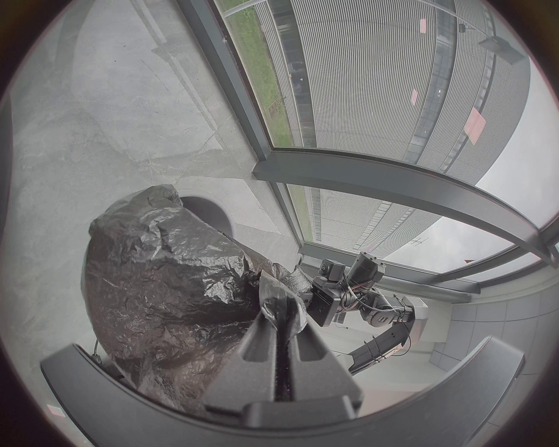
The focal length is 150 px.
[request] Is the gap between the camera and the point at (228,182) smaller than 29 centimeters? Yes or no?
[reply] no
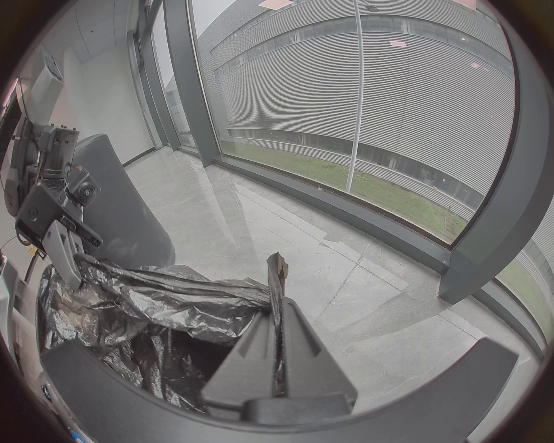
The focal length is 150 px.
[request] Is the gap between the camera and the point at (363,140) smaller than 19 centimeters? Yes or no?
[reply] no
